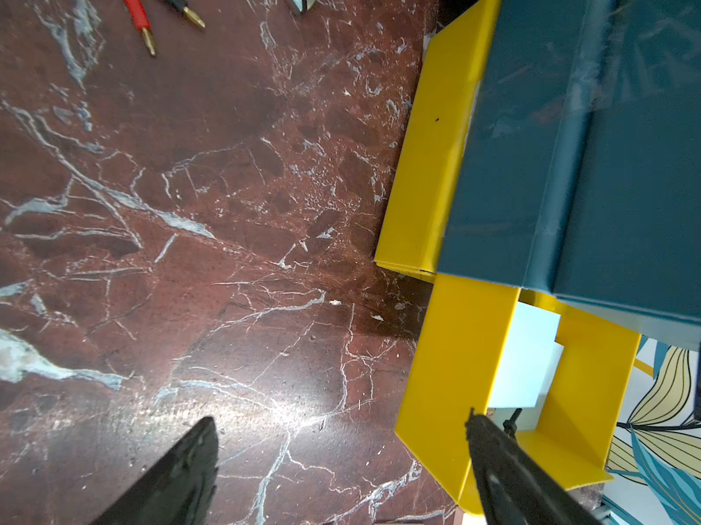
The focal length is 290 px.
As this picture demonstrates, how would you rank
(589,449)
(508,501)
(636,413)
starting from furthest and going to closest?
1. (636,413)
2. (589,449)
3. (508,501)

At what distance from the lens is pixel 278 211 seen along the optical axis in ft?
0.748

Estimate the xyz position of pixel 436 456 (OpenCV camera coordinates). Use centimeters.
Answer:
(5.0, 10.6, 17.3)

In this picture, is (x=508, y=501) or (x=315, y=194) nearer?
(x=508, y=501)

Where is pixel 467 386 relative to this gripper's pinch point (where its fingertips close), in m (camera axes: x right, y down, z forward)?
(0.068, 0.016, 0.073)

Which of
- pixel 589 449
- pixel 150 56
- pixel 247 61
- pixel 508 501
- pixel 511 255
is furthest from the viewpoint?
pixel 589 449

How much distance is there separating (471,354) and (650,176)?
4.24 inches

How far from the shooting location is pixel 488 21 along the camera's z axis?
20.3cm

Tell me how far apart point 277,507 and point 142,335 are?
7.04 inches

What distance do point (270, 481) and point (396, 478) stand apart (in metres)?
0.144

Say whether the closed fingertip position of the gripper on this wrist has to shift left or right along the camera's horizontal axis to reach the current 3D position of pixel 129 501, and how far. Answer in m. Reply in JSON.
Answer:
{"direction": "left", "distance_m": 0.045}

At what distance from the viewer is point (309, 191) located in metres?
0.239

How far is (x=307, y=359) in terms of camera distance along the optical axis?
25.1 centimetres

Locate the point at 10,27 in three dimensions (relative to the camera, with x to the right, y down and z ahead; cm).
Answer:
(-17.8, -11.5, 14.8)

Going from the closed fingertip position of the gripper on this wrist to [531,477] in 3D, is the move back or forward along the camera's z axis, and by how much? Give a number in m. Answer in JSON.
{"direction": "back", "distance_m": 0.028}

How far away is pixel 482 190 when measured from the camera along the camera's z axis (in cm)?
17.7

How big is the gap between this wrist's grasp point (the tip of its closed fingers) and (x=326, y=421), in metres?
0.192

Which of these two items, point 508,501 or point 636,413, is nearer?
point 508,501

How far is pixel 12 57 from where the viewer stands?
0.490 feet

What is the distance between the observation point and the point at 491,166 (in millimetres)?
175

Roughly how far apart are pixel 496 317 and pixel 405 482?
0.841ft

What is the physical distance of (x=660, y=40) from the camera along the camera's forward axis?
4.78 inches

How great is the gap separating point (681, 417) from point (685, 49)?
30.15 inches

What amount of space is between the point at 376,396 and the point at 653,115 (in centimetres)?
26.6

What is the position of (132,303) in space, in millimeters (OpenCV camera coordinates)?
(-140, 25, 185)

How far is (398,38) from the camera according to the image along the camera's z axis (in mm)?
269

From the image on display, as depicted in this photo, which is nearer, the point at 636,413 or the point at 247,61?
the point at 247,61
